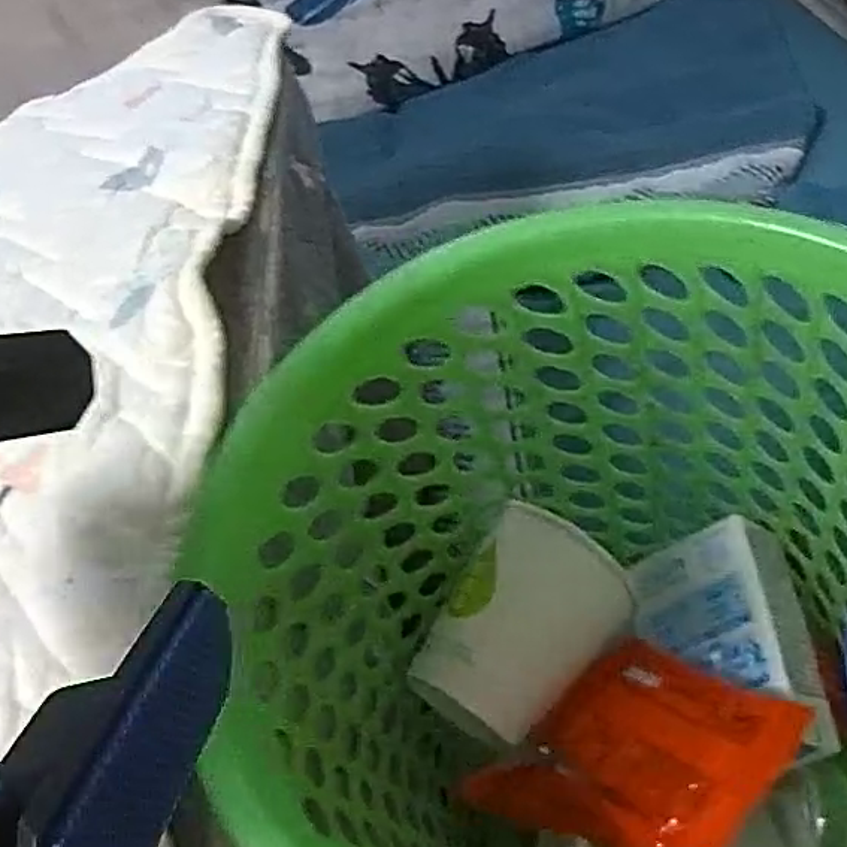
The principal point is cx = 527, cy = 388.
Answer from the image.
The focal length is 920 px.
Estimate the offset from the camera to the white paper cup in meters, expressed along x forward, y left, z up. (0.349, -0.002, -0.098)
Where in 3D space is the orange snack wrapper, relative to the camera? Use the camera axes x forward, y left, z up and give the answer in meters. (0.309, -0.041, -0.148)
